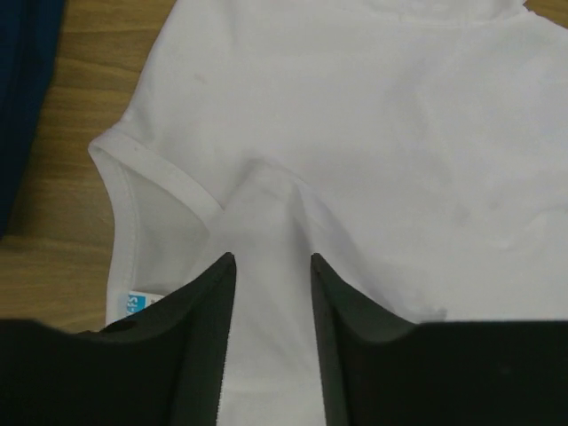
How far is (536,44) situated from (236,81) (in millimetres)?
192

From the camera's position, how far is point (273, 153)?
8.17 inches

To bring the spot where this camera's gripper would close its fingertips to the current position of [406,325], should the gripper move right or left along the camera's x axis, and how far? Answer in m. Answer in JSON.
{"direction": "right", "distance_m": 0.033}

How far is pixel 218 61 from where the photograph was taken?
7.88 inches

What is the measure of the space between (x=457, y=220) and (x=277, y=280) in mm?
122

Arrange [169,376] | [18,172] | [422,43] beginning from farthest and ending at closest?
[422,43] → [18,172] → [169,376]

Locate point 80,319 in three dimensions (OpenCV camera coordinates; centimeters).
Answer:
(-12.2, 6.0, 20.4)

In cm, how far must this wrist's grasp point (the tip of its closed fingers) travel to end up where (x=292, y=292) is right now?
7.2

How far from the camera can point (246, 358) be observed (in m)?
0.216

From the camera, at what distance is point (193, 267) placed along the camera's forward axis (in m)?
0.208

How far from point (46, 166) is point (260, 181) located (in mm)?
122

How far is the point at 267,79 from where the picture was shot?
20.4 cm

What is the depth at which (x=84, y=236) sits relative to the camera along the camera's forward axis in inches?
7.88

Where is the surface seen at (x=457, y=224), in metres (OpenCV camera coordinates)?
(0.111, 0.005, 0.223)

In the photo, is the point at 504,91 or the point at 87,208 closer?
the point at 87,208

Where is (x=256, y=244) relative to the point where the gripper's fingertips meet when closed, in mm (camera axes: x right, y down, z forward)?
(-11, -2, 62)

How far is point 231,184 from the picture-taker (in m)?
0.206

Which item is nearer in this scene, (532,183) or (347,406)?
(347,406)

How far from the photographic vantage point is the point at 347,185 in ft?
0.701

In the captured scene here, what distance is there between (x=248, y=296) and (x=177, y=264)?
47 millimetres

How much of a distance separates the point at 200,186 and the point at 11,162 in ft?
0.322

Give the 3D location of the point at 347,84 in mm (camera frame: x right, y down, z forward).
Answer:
(37, -80, 209)

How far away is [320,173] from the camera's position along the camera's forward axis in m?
0.211

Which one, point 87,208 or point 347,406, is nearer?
point 347,406

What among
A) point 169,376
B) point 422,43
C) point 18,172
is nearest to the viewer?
point 169,376

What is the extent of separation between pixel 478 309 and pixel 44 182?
28.0 cm

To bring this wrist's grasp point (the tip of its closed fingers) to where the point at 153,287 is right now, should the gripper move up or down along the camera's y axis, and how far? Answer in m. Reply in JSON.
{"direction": "down", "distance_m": 0.023}
